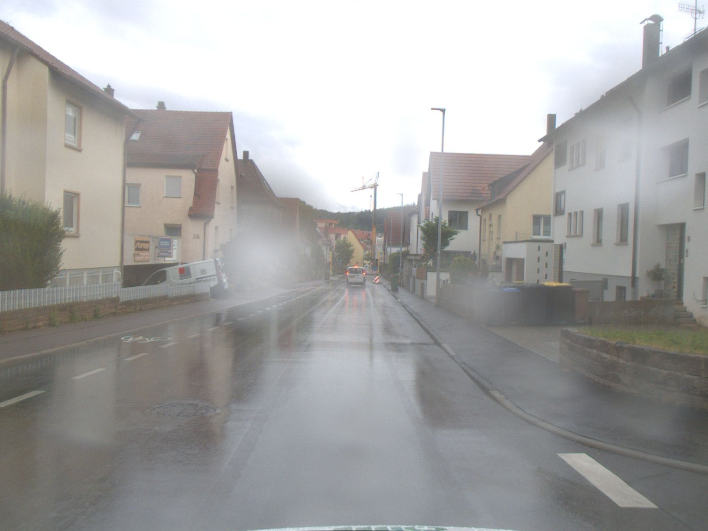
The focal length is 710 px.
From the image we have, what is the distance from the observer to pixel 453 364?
39.1 ft

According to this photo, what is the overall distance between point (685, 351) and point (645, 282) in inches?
610

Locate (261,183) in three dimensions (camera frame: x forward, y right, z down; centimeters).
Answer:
(6730, -871, -739)

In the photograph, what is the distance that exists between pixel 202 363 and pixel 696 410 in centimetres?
3729

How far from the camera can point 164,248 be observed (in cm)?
3316

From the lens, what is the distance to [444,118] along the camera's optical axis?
3061cm

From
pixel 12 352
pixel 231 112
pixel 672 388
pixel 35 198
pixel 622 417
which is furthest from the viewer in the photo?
pixel 231 112

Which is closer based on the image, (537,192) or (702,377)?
(702,377)

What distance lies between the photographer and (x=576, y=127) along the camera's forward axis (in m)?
29.7

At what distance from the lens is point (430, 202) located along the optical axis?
202ft

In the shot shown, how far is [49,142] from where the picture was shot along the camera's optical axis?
21975 mm

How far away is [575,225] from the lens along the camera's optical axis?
29613mm

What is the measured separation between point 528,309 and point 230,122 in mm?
31696

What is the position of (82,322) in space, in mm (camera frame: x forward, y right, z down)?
(16657, -6338, 1264)

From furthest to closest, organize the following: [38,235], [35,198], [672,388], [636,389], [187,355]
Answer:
[187,355]
[35,198]
[38,235]
[636,389]
[672,388]

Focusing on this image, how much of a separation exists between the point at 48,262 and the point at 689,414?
1824cm

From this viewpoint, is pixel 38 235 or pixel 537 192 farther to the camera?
pixel 537 192

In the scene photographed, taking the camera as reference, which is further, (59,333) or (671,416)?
(59,333)

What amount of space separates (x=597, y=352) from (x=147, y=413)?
5.86 metres

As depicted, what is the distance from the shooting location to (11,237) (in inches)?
812

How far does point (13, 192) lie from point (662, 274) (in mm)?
19891

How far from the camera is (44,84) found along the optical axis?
2188 cm

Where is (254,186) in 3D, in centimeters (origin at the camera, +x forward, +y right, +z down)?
(6709, -939, -710)
